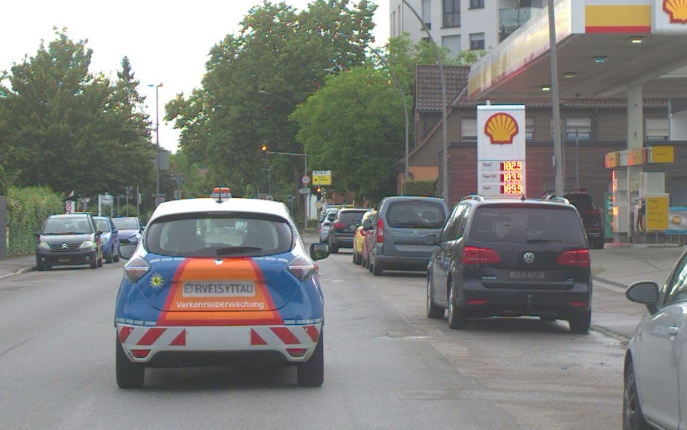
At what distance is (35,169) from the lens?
78.9 metres

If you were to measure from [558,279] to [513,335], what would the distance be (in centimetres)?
105

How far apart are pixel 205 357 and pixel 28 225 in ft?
175

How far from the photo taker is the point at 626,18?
46.6 meters

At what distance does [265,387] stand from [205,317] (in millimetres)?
1085

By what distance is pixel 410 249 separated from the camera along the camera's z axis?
47784 millimetres

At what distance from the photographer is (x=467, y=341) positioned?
2428 centimetres

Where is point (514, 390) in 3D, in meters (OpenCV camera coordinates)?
(1.39, 1.42, 17.73)

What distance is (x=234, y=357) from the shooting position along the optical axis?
16.8 meters

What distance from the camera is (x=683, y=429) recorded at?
11873 millimetres

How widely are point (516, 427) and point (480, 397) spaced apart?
2.37 meters

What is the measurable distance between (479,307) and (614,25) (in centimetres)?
2100

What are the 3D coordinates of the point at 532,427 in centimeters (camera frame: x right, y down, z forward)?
(128, 143, 1470)

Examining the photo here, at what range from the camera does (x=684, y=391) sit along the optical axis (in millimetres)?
11630

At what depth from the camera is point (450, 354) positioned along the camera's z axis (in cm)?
2195

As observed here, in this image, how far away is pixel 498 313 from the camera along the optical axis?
26.7 metres

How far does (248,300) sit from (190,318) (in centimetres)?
47

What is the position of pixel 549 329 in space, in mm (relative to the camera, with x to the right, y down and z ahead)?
(2518, 1392, 26676)
